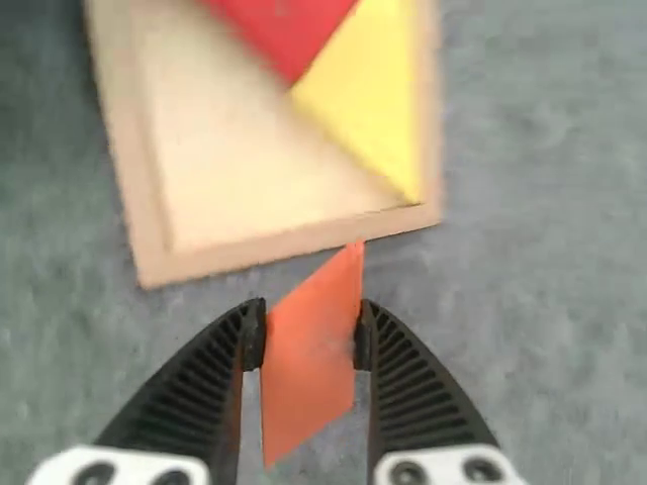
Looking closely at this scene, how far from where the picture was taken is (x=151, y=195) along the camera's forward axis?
16.2 centimetres

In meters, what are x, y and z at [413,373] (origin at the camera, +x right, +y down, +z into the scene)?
(0.018, 0.029, 0.100)

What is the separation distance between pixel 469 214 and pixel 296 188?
85 millimetres

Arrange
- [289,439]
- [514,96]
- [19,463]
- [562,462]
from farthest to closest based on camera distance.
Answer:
1. [562,462]
2. [514,96]
3. [19,463]
4. [289,439]

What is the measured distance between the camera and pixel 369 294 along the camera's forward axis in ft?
0.66

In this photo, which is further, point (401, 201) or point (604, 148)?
point (604, 148)

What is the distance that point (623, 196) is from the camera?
24.4 cm

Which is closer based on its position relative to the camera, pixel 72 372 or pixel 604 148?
pixel 72 372

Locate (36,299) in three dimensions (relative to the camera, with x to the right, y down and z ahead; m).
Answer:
(-0.102, 0.020, 0.158)

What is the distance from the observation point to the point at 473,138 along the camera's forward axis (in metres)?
0.21

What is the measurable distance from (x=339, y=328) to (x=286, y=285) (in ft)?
0.22

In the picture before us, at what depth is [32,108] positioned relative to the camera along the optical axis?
0.15 m

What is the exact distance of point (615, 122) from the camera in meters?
0.23

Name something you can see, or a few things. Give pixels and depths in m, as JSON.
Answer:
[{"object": "tray", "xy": [252, 251], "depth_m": 0.175}]

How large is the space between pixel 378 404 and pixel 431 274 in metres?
0.12

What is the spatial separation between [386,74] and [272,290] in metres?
0.10

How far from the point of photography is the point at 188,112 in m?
0.16

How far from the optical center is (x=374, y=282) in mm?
201
